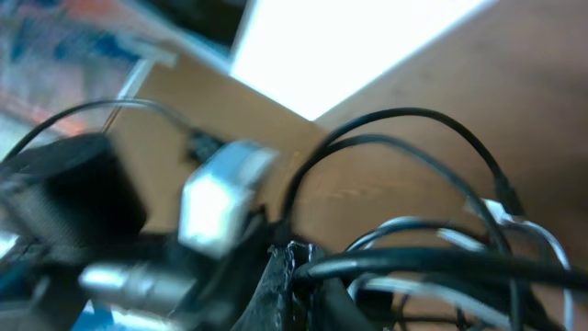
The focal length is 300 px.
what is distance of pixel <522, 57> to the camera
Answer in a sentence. The depth is 14.9 in.
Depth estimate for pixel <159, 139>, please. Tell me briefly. Maybe 38.0 in.
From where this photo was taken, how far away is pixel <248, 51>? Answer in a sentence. Its depth is about 36.8 in.
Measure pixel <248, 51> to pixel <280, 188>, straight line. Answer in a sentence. I get 18.7 in.
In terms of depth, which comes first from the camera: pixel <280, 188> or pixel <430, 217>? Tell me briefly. Pixel <430, 217>.
